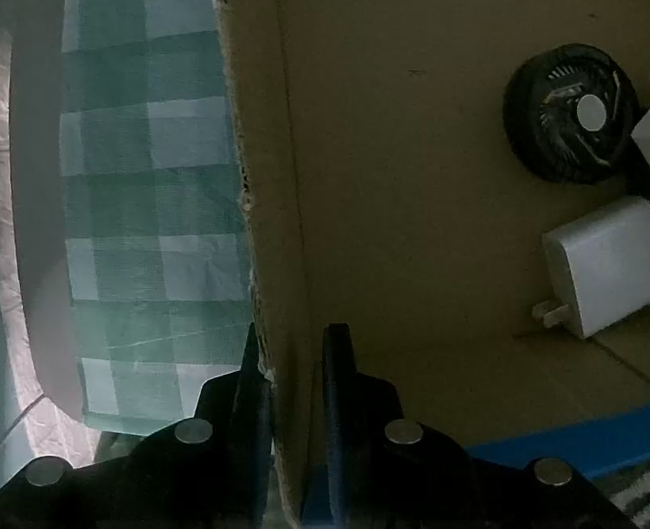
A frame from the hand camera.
Input: Give me the depth of pixel 617,279. Answer in mm. No need to be exact.
Output: Somewhere near 186 mm.
Input: How far away does pixel 606,30 sit from the point where this was shot? Answer in mm. No need to be exact.
Output: It's about 185 mm away.
Input: In this picture, how far from the camera is pixel 636,5? Answer in mm. No need to be exact.
Output: Somewhere near 181 mm.
Input: Can you tell if pixel 407,67 is closer to the camera than pixel 482,411? (yes/no)
Output: No
